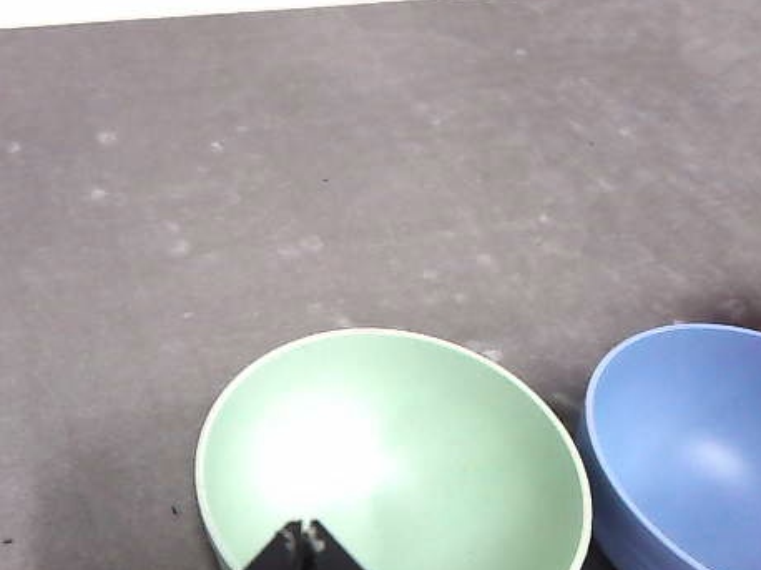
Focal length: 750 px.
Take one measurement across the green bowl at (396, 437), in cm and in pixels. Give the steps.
True size ≈ 14.8 cm
Edge pixels: (209, 415), (587, 541)
Size in the image = √((587 − 209)² + (541 − 415)²) = 398 px
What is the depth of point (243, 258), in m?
0.49
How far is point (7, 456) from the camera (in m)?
0.37
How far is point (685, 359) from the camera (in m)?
0.37
